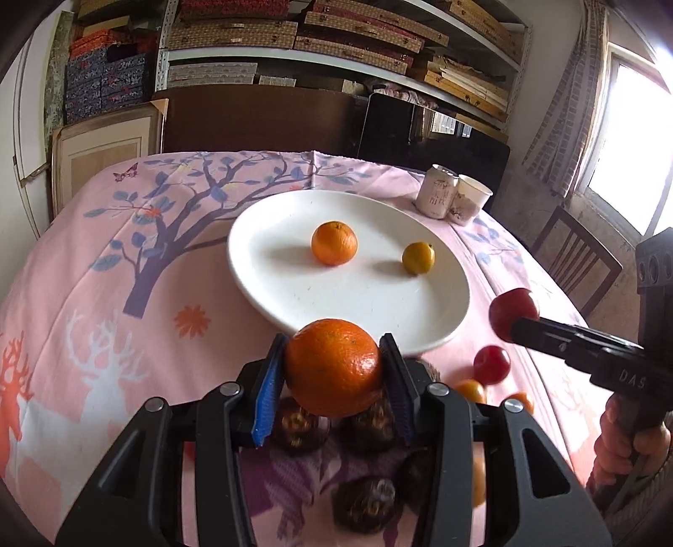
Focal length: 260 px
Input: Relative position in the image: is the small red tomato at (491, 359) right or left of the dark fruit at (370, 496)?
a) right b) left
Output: a
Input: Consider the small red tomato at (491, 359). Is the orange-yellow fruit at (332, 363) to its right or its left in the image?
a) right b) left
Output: b
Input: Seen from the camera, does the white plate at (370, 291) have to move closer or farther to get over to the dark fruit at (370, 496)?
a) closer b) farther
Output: a
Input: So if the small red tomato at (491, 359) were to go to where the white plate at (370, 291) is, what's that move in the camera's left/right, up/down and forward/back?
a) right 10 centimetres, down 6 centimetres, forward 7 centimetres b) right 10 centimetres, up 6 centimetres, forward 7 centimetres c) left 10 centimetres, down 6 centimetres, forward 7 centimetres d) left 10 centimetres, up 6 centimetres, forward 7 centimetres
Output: d
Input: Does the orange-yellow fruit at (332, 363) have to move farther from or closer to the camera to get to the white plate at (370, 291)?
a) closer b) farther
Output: b
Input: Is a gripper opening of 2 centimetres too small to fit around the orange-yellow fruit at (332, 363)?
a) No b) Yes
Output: b
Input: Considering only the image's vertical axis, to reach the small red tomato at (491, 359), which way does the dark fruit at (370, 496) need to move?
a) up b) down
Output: a
